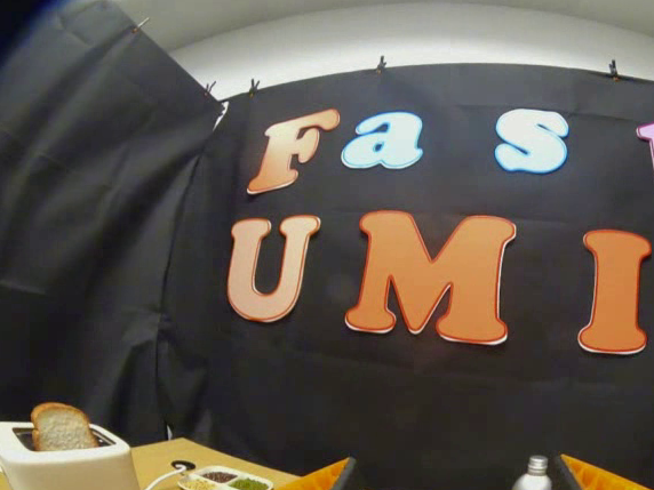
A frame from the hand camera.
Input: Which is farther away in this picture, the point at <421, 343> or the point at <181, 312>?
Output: The point at <181, 312>.
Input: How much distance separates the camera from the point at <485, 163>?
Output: 89.2 cm.
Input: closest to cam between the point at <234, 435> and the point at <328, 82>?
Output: The point at <234, 435>.
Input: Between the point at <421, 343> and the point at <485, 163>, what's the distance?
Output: 54.6 cm.
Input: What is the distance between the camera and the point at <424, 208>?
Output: 90.8 cm.
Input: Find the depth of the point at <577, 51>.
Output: 113.5 cm.
